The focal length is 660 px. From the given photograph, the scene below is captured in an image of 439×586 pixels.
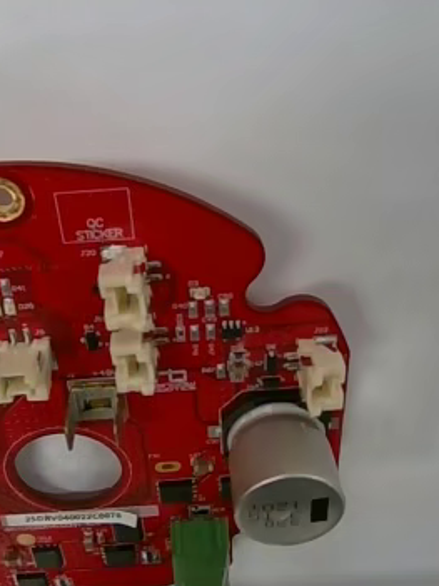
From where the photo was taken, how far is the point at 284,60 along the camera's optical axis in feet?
0.303

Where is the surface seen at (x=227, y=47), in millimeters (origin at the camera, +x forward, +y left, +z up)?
(91, -1, 34)

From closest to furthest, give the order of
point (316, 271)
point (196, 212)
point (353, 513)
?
point (196, 212), point (316, 271), point (353, 513)

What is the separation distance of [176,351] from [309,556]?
6.0 cm

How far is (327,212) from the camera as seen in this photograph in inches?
3.99

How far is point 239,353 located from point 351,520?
5.1cm

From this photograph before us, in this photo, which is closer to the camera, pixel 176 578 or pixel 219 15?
pixel 219 15

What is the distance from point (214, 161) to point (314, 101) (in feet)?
0.054

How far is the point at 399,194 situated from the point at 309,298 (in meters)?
0.022

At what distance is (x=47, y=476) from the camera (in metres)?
0.111

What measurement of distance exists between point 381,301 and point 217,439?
3.5 centimetres

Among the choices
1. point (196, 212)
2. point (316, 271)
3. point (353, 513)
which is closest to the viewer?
point (196, 212)

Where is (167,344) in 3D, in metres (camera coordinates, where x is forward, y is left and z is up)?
(0.095, 0.008, -0.008)

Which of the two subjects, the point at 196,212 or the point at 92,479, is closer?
the point at 196,212

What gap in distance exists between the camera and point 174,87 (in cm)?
9.2

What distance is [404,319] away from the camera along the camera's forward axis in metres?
0.110

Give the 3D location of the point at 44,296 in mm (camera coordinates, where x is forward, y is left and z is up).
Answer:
(89, 24, 0)

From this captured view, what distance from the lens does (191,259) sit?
3.48 inches

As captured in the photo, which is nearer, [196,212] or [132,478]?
[196,212]

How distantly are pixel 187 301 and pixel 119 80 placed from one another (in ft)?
0.105

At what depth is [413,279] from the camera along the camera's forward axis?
107mm

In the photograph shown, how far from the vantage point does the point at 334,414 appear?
107 millimetres

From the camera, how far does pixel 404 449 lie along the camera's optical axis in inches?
4.74
